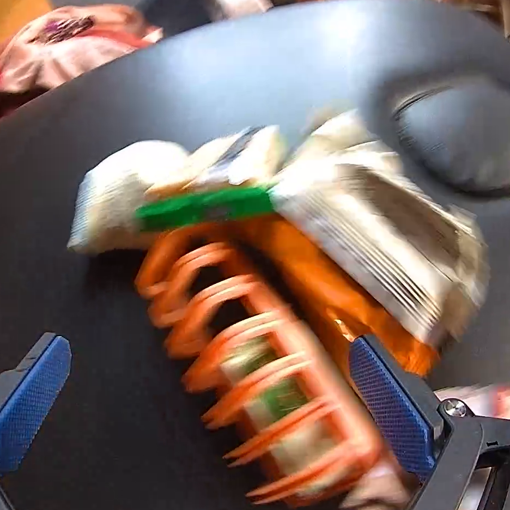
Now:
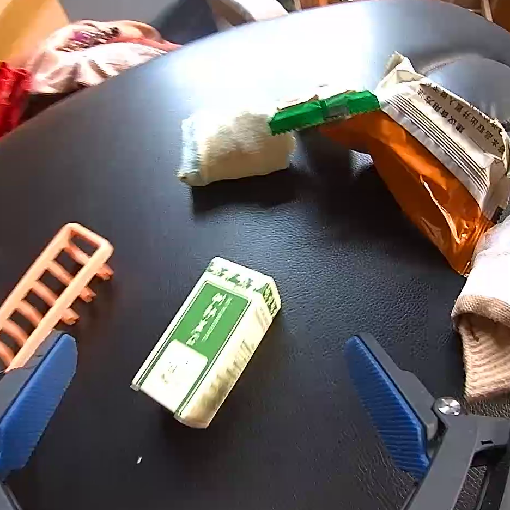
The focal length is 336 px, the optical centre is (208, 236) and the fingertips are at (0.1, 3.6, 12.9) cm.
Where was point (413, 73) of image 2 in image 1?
[347, 139]
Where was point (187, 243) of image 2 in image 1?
[74, 320]
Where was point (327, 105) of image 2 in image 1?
[203, 202]
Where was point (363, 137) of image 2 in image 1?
[255, 244]
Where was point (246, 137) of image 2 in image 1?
[128, 217]
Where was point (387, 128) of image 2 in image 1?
[286, 237]
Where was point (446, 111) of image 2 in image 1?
[379, 206]
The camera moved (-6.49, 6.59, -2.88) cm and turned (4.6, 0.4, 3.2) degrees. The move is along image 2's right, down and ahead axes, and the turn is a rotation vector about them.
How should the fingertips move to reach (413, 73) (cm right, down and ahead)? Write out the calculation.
Match in image 1: (347, 139)
Lens distortion: too large to triangulate
Estimated depth ~ 16.0 cm
Right of the camera ~ 12.5 cm
Down from the camera ~ -10.0 cm
Offset = (right, down, depth) - fingertips = (12.5, -10.0, 16.0) - (0.1, 3.6, 12.9) = (12.4, -13.6, 3.1) cm
Would closing now pinch that exact spot? no
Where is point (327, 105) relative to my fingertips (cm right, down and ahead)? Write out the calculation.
Match in image 1: (203, 202)
Lens distortion: too large to triangulate
Estimated depth ~ 15.8 cm
Right of the camera ~ 6.2 cm
Down from the camera ~ -6.8 cm
Offset = (right, down, depth) - fingertips = (6.2, -6.8, 15.8) - (0.1, 3.6, 12.9) = (6.1, -10.4, 2.9) cm
Would closing now pinch that exact spot? no
